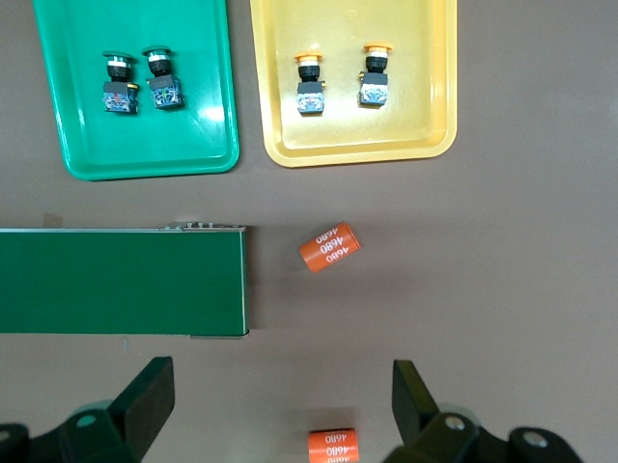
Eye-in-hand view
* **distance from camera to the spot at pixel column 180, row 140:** 21.4 inches
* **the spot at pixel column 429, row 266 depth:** 22.5 inches
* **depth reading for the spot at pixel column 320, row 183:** 21.7 inches
